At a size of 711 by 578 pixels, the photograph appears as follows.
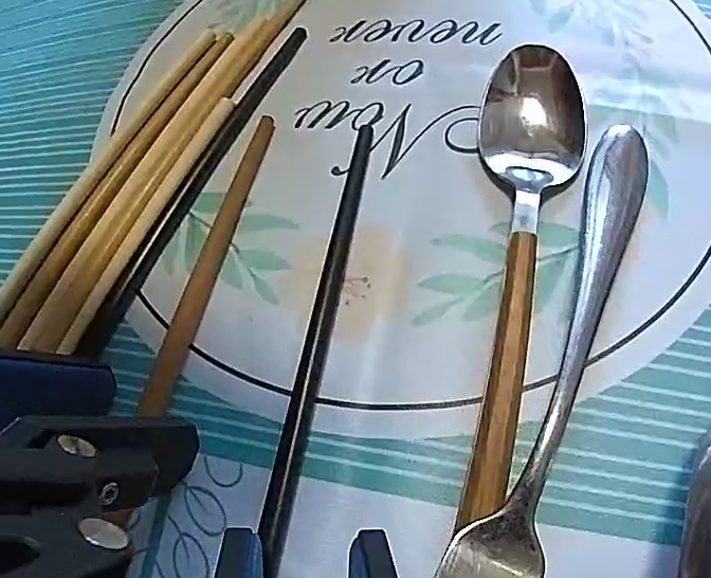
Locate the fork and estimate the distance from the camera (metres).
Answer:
(577, 325), 0.137 metres

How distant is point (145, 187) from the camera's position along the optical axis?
17.8 cm

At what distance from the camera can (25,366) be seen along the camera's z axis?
0.125 m

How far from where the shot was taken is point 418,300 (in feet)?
0.489

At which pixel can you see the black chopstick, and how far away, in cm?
(323,303), 15.1 cm

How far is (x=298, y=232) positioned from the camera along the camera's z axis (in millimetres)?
164

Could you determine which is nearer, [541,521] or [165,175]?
[541,521]

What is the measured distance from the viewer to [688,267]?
0.139 meters

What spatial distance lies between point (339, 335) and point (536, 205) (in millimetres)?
55

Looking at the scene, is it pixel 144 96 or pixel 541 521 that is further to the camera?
pixel 144 96

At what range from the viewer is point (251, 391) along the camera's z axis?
0.148 metres

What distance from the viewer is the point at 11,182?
203 millimetres

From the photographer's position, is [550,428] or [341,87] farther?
[341,87]

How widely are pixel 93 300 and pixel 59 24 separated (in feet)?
0.495

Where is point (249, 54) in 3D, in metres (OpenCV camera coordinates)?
(-0.032, -0.075, 0.195)

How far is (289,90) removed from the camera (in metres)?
0.188

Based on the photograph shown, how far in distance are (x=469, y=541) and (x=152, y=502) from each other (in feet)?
0.243

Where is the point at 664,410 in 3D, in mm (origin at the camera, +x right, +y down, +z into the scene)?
(67, 24, 126)

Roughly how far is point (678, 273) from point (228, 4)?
0.172 meters
